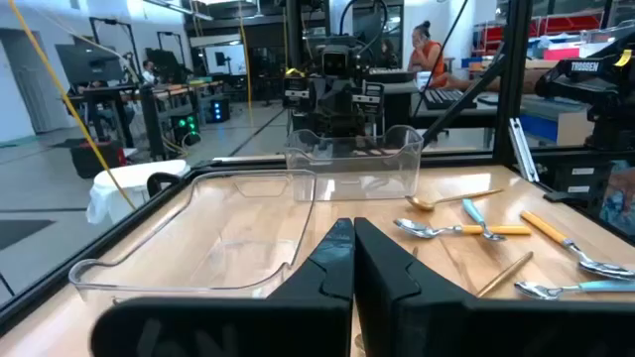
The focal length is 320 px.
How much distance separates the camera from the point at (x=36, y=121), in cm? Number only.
504.8
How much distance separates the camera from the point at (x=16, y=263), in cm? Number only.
213.5
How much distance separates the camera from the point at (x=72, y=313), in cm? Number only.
35.3
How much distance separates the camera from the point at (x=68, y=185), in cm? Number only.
366.4
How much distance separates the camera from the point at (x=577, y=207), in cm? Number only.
52.9
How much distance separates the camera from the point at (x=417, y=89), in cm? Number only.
125.9
